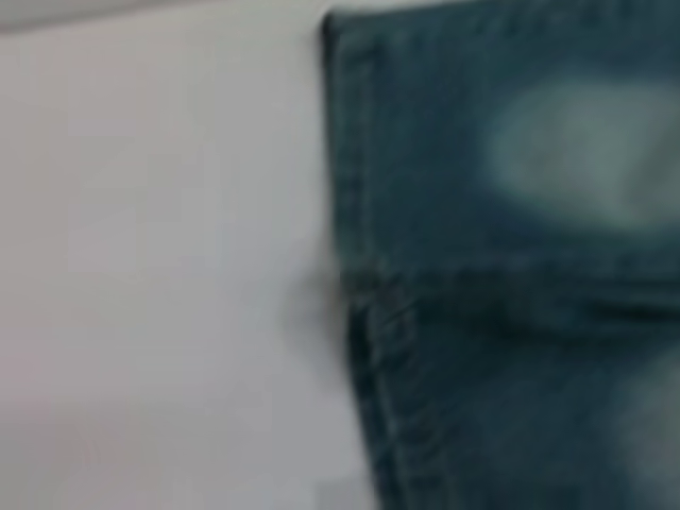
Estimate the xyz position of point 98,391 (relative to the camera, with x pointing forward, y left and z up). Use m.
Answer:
(0.280, 0.101, -0.057)

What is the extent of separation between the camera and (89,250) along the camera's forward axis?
0.312m

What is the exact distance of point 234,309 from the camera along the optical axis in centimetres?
29.3

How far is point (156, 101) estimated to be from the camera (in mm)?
352

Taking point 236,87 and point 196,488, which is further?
point 236,87

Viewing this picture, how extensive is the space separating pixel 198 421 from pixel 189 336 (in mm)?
38

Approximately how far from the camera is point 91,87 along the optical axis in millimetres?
359

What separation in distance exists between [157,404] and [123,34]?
22.0 cm

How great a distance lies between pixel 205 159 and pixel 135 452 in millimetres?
146

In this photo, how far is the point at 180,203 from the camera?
12.65 inches

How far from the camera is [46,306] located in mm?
301

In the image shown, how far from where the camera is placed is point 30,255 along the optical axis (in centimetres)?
31.3

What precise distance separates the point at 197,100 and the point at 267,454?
0.193 meters

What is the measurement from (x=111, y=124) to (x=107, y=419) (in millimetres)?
158

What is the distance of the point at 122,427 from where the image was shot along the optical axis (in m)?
0.272

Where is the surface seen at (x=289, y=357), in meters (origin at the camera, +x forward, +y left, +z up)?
(0.280, 0.019, -0.043)

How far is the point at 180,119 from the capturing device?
0.346m

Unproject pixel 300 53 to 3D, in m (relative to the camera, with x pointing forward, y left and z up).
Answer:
(0.362, 0.018, 0.114)

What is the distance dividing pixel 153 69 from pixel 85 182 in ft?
0.256
